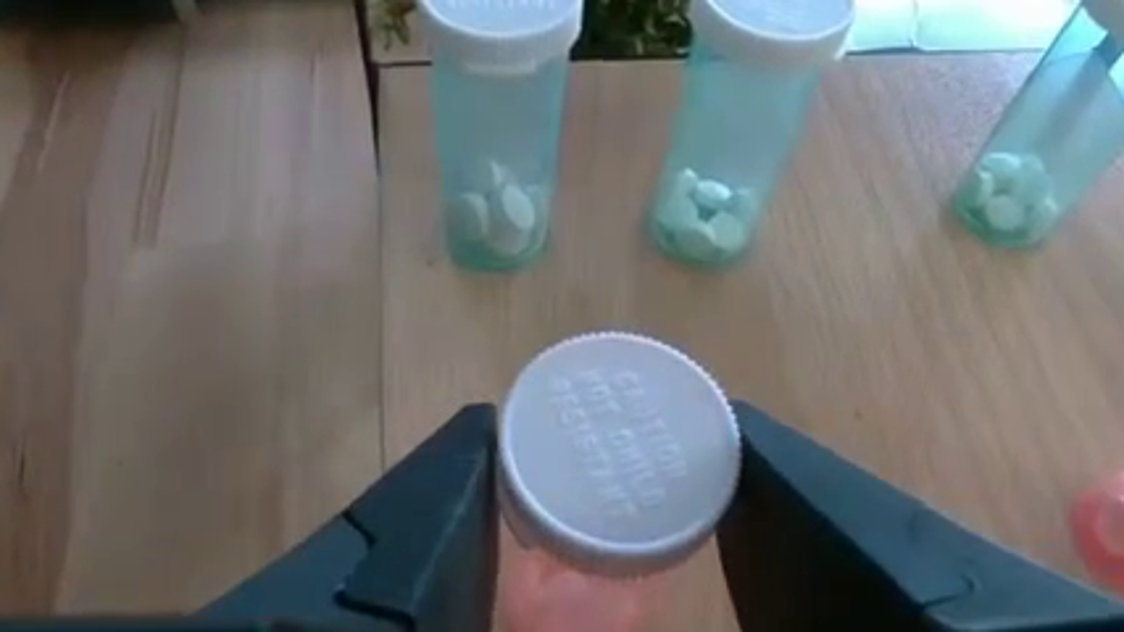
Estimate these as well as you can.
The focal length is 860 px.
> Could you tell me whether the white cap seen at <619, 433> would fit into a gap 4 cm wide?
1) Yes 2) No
1
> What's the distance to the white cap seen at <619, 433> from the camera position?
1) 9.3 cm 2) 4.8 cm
1
